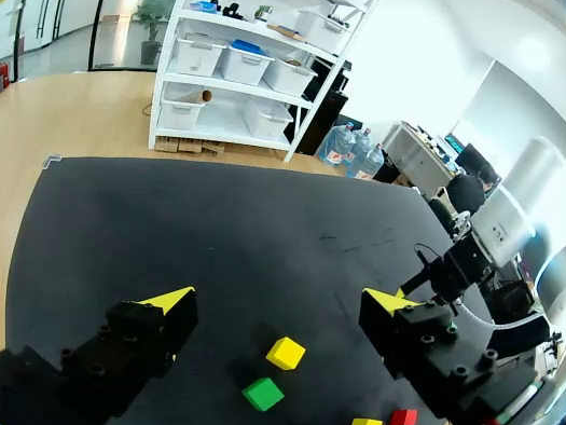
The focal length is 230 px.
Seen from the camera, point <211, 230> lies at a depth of 32.4 centimeters.
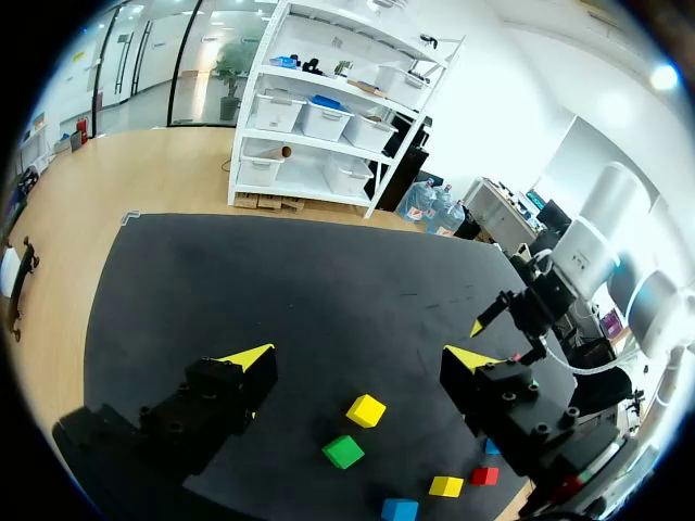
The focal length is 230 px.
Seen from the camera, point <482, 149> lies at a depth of 220.8 centimeters.
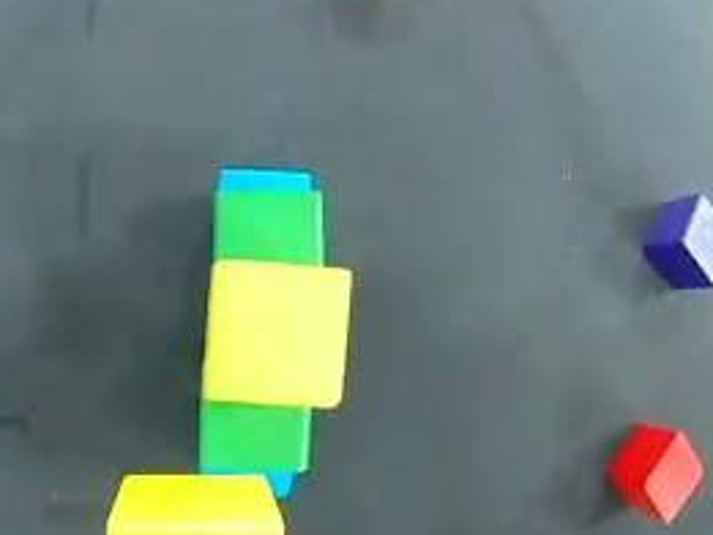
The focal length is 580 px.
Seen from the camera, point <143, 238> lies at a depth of 20.4 centimeters.
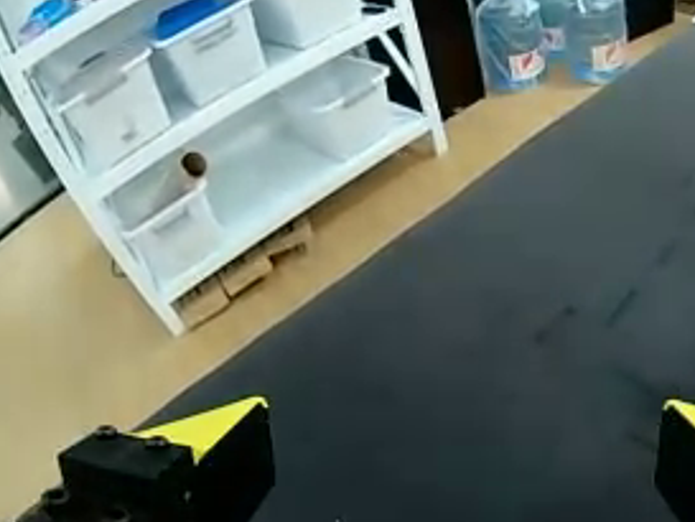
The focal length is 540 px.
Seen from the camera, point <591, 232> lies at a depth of 43.7 centimeters.
